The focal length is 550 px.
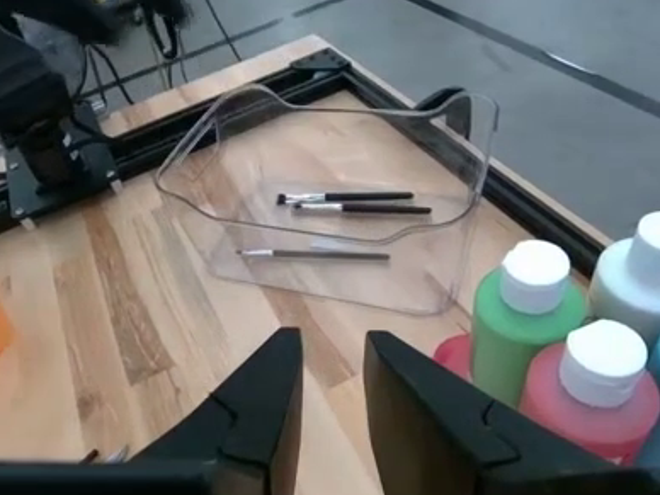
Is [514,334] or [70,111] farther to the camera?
[70,111]

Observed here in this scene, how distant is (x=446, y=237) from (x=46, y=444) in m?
0.371

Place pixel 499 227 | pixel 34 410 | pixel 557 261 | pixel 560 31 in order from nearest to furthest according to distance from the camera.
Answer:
pixel 557 261
pixel 34 410
pixel 499 227
pixel 560 31

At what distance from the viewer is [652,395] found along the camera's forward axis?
0.229m

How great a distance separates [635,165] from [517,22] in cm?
108.5

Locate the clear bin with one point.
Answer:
(324,204)

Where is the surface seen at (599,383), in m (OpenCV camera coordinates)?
(0.100, 0.051, 0.213)

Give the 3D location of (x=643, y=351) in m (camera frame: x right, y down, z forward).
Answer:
(0.116, 0.039, 0.213)

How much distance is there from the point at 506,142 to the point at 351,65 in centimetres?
139.4

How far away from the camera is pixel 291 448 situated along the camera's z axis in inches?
3.21

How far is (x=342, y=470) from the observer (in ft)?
1.190

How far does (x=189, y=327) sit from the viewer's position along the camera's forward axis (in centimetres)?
46.7

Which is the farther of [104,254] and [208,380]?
[104,254]

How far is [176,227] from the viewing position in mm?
566

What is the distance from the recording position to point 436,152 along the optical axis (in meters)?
0.589

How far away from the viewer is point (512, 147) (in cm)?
196.4

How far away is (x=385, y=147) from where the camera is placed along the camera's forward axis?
615 millimetres

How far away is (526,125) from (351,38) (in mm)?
1069
